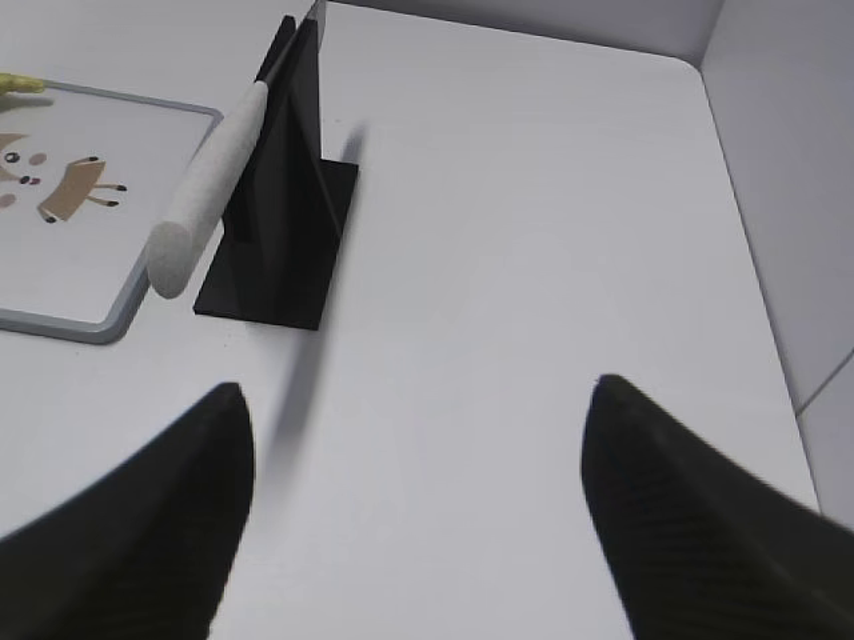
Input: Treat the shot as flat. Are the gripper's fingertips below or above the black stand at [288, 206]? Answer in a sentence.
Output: In the shot, the gripper's fingertips are below the black stand at [288, 206].
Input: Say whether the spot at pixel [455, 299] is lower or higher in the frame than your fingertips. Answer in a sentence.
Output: In the frame, the spot at pixel [455, 299] appears higher than the fingertips.
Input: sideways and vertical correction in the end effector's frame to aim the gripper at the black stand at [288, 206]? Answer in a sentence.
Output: The in-plane displacement from the gripper axis to the black stand at [288, 206] amounts to 7.7cm left and 4.4cm down.
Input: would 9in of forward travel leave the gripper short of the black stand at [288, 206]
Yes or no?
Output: yes
